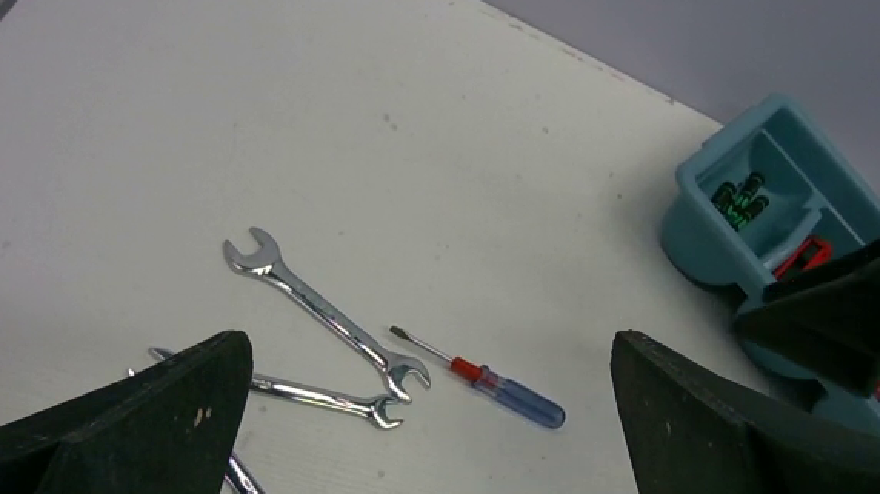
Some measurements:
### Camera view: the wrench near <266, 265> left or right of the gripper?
left

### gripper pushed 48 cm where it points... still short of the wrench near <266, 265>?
nope

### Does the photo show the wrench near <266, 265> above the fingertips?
yep

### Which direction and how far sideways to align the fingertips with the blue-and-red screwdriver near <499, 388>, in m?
right 0.042

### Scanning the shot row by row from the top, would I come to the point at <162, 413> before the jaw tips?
nope

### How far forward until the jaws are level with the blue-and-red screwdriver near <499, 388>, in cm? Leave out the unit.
14.9

